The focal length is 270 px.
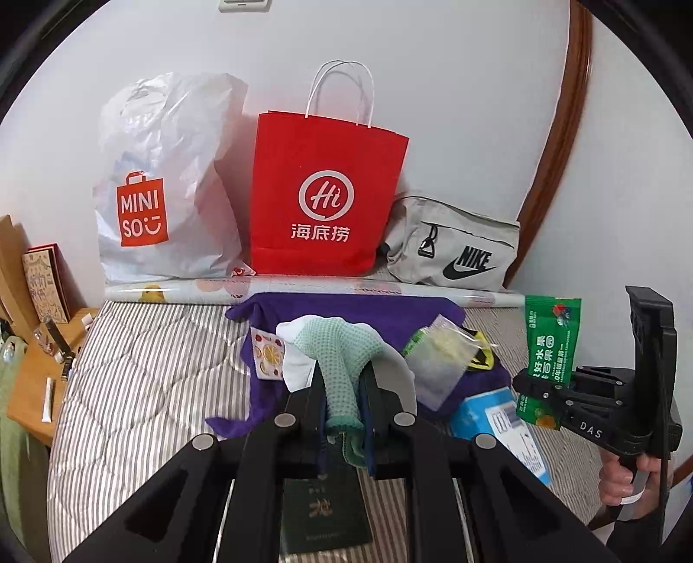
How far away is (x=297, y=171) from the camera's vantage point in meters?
0.349

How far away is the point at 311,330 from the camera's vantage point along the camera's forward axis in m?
0.127

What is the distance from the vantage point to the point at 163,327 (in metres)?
0.326

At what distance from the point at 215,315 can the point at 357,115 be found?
42.4cm

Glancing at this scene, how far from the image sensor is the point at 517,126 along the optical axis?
447mm

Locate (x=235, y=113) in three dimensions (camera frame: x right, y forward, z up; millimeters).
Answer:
(-152, 287, 268)

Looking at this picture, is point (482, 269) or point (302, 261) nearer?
point (302, 261)

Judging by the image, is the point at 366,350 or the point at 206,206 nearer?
the point at 366,350

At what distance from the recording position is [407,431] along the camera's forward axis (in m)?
0.069

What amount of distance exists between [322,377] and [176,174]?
0.321 meters

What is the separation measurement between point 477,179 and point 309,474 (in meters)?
0.682

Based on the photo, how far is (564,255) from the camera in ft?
1.748

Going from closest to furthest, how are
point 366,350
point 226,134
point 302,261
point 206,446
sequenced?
point 206,446 → point 366,350 → point 226,134 → point 302,261

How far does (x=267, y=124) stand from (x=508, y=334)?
589 mm

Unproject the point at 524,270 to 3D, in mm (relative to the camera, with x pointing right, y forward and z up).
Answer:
(561, 678, 96)

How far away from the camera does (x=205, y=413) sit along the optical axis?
0.258m

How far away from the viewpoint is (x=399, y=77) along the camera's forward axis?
35.6 centimetres

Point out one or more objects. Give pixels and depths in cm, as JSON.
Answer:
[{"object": "rolled sheet", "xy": [303, 288], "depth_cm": 39.7}, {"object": "grey Nike bag", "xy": [455, 251], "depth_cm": 47.4}, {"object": "striped bed", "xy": [143, 381], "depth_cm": 25.9}, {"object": "red paper bag", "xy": [325, 195], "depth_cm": 38.3}, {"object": "white Miniso bag", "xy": [165, 182], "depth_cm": 25.8}]
